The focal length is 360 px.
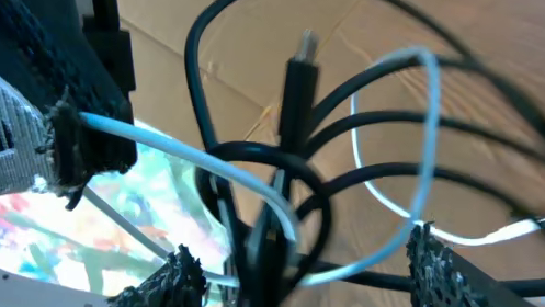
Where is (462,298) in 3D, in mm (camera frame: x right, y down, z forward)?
(36, 28, 66)

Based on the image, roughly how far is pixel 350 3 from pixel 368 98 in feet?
1.139

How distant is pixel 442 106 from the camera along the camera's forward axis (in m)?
0.430

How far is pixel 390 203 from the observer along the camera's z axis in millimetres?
425

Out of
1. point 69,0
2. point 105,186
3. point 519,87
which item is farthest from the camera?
point 105,186

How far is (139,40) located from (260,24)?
0.270 m

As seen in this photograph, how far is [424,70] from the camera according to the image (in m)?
0.489

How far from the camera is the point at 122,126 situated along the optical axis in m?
0.074

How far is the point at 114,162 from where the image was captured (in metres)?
0.079

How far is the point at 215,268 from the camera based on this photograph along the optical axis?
46.28 inches

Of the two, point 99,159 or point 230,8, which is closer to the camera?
point 99,159

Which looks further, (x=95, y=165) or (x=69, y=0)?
(x=69, y=0)

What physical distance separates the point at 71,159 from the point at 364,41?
680mm

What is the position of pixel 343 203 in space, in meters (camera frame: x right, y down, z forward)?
(0.102, 0.070, 0.502)

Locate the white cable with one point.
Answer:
(152, 140)

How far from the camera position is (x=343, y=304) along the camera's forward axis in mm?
415

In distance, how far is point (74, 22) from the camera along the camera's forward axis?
3.85 inches

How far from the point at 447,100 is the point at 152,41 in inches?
25.07
